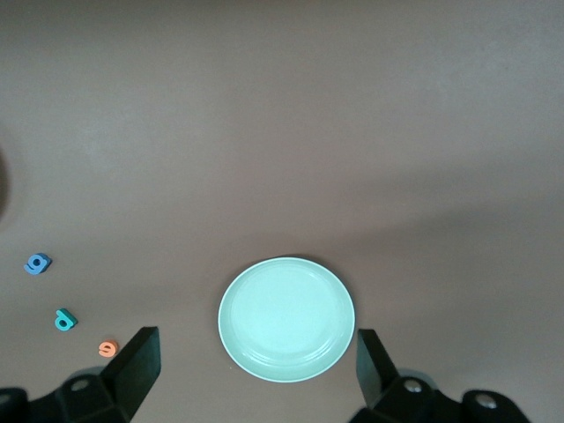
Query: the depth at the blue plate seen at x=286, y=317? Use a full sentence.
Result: The blue plate seen at x=286, y=317 is at a depth of 51.6 cm.
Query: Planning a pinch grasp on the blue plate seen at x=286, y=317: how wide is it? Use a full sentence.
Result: The estimated width of the blue plate seen at x=286, y=317 is 19.7 cm.
